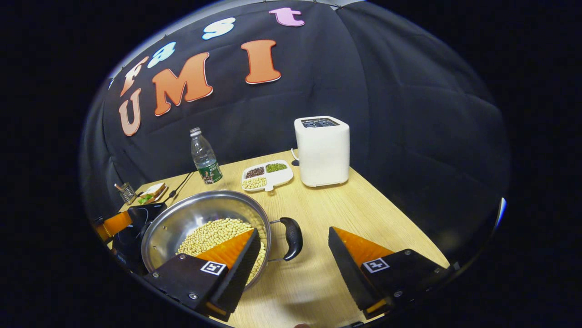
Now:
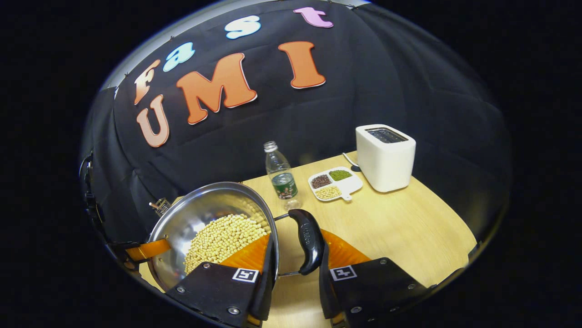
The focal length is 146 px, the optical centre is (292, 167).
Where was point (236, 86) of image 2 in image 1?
[196, 82]
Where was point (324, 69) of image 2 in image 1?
[282, 65]
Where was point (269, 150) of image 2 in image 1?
[193, 134]
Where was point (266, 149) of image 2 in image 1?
[191, 133]
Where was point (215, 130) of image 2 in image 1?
[175, 121]
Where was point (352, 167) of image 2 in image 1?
[293, 162]
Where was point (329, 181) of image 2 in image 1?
[262, 173]
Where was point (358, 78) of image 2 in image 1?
[317, 74]
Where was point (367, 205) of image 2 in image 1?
[289, 199]
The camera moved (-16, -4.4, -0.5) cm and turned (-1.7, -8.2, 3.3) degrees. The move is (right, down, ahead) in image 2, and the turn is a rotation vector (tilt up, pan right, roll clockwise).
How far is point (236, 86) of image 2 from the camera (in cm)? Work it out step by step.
Same point in image 1: (196, 82)
Lens distortion: too large to triangulate
Estimated depth: about 52.3 cm
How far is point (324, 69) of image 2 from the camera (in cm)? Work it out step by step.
Same point in image 1: (282, 65)
Lens distortion: too large to triangulate
Estimated depth: about 54.3 cm
